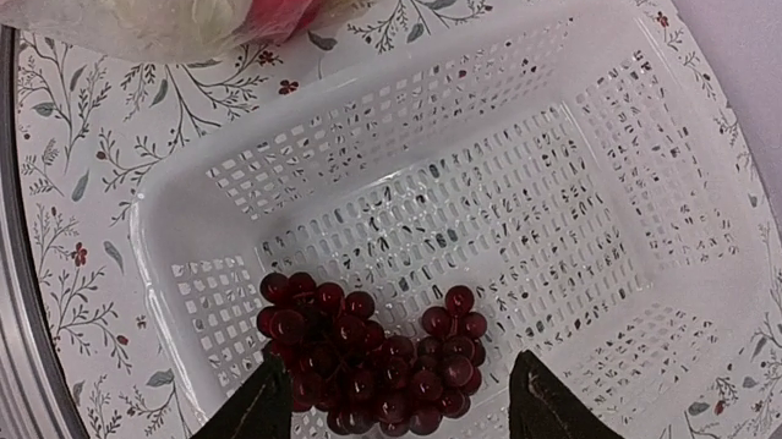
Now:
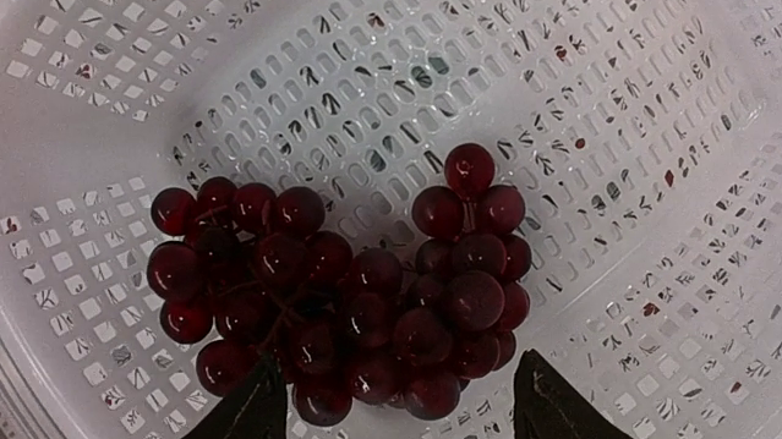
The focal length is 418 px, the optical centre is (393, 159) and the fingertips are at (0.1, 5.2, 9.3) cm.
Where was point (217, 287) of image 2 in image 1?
[304, 341]
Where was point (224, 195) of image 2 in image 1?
[308, 285]
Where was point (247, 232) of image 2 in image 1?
[323, 311]
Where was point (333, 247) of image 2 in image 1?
[376, 330]
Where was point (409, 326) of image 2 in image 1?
[421, 377]
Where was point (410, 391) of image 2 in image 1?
[414, 415]
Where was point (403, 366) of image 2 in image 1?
[411, 401]
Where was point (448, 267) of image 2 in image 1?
[440, 352]
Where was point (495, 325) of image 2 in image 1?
[464, 386]
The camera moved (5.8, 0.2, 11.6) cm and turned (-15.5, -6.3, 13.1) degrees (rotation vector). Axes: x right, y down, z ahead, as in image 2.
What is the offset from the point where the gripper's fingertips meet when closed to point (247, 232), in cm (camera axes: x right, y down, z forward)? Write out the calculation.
Same point in image 1: (323, 311)
Lens distortion: small
Without the rotation = (323, 311) rotated by (15.5, 6.3, -13.1) degrees = (394, 198)
Parallax in x = 394 − 247 = 147 px
Pixels from centre = 394 − 393 = 1 px
Depth = (focal length × move right − pixels from centre × move ahead) / parallax = (418 × 5.8 − 1 × 11.6) / 147 = (2424.4 − 11.6) / 147 = 2412.8 / 147 = 16.4 cm
Right of the camera ≈ -6.0 cm
Down from the camera ≈ 3.0 cm
Offset = (right, down, depth) − fingertips = (-6.0, 3.0, 16.4) − (0.1, 5.2, 9.3) = (-6.1, -2.2, 7.1) cm
Between the fingers? no
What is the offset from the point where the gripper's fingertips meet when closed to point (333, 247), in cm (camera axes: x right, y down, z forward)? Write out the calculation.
Same point in image 1: (376, 330)
Lens distortion: small
Without the rotation = (376, 330) rotated by (15.5, 6.3, -13.1) degrees = (446, 204)
Parallax in x = 446 − 333 = 113 px
Pixels from centre = 446 − 393 = 53 px
Depth = (focal length × move right − pixels from centre × move ahead) / parallax = (418 × 5.8 − 53 × 11.6) / 113 = (2424.4 − 614.8) / 113 = 1809.6 / 113 = 16.0 cm
Right of the camera = (x − centre x) × depth / focal length = (333 − 393) × 16.0 / 418 = -2.3 cm
Down from the camera = (y − centre y) × depth / focal length = (247 − 159) × 16.0 / 418 = 3.4 cm
Offset = (right, down, depth) − fingertips = (-2.3, 3.4, 16.0) − (0.1, 5.2, 9.3) = (-2.4, -1.8, 6.7) cm
Between the fingers? no
